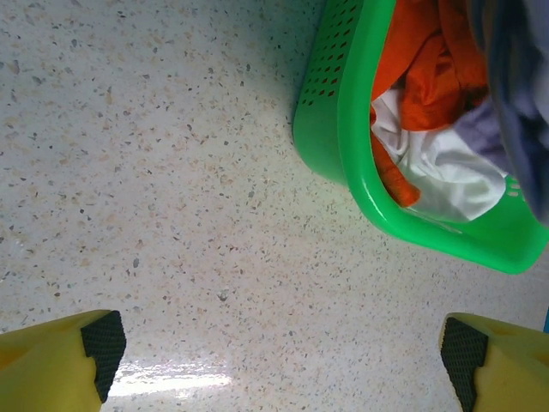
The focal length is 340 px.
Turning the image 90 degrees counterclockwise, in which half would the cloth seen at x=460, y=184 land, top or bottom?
top

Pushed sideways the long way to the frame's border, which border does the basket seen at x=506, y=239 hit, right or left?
left

